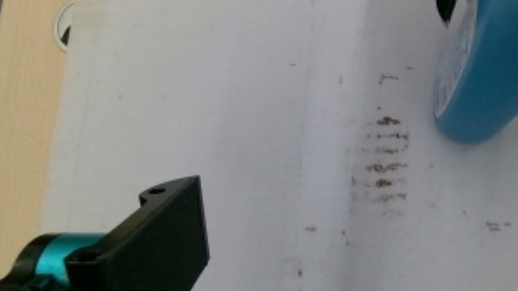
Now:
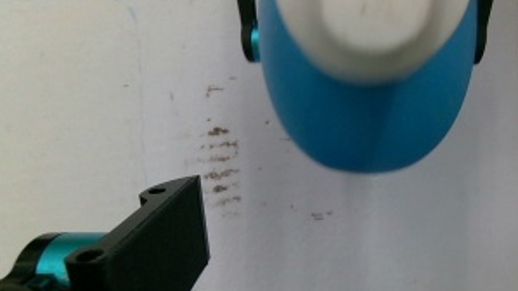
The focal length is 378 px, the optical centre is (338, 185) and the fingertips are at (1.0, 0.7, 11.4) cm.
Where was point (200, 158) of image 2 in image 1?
[364, 147]
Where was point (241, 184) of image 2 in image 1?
[408, 181]
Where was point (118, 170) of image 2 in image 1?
[272, 151]
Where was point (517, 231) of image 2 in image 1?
out of view
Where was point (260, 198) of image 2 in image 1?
[428, 198]
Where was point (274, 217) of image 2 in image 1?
[442, 221]
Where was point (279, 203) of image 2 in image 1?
[450, 206]
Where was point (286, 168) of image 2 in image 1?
[462, 169]
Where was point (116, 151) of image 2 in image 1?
[273, 131]
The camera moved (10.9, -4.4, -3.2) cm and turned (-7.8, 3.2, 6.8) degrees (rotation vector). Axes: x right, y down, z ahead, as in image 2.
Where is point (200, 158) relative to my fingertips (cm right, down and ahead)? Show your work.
Same point in image 1: (364, 147)
Lens distortion: small
With the camera's turn undone = (364, 147) rotated by (7.8, -3.2, -6.8) degrees = (335, 93)
Parallax in x = 335 - 200 = 135 px
Pixels from centre = 335 - 338 = -3 px
Depth = (focal length * move right - pixels from centre * move ahead) / parallax = (378 * 10.9 - (-3) * (-3.2)) / 135 = (4120.2 - 9.6) / 135 = 4110.6 / 135 = 30.4 cm
Right of the camera = (x - centre x) * depth / focal length = (200 - 338) * 30.4 / 378 = -11.1 cm
Down from the camera = (y - centre y) * depth / focal length = (158 - 185) * 30.4 / 378 = -2.2 cm
From the fingertips = (right, down, depth) - fingertips = (-11.1, -2.2, 30.4) - (1.0, 0.7, 11.4) = (-12.1, -2.9, 19.0) cm
Would closing now pinch that exact spot? no
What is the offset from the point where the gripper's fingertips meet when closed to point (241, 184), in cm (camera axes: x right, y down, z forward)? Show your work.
Same point in image 1: (408, 181)
Lens distortion: small
With the camera's turn undone = (408, 181) rotated by (7.8, -3.2, -6.8) degrees = (383, 122)
Parallax in x = 383 - 241 = 142 px
Pixels from centre = 383 - 338 = 45 px
Depth = (focal length * move right - pixels from centre * move ahead) / parallax = (378 * 10.9 - 45 * (-3.2)) / 142 = (4120.2 - (-144)) / 142 = 4264.2 / 142 = 30.0 cm
Right of the camera = (x - centre x) * depth / focal length = (241 - 338) * 30.0 / 378 = -7.7 cm
Down from the camera = (y - centre y) * depth / focal length = (184 - 185) * 30.0 / 378 = -0.1 cm
From the fingertips = (right, down, depth) - fingertips = (-7.7, -0.1, 30.0) - (1.0, 0.7, 11.4) = (-8.7, -0.8, 18.6) cm
Would closing now pinch that exact spot? no
